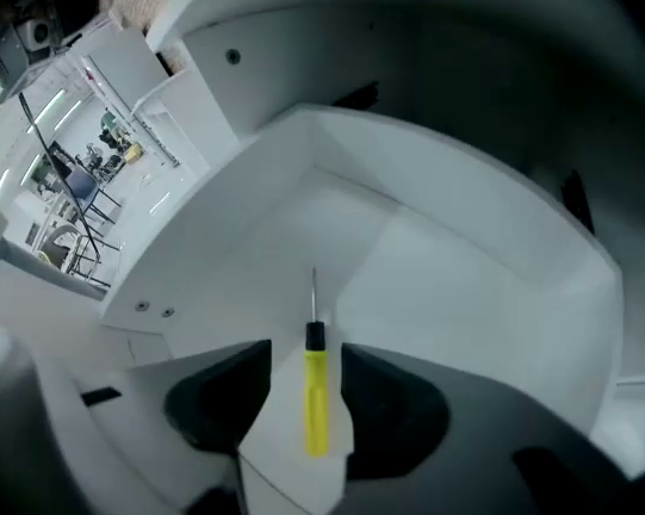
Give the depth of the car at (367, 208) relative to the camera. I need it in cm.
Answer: I'd need a view that shows the car, and this one doesn't.
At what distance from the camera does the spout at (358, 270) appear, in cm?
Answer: This photo doesn't show any spout.
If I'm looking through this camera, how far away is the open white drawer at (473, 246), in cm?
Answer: 14.3 cm
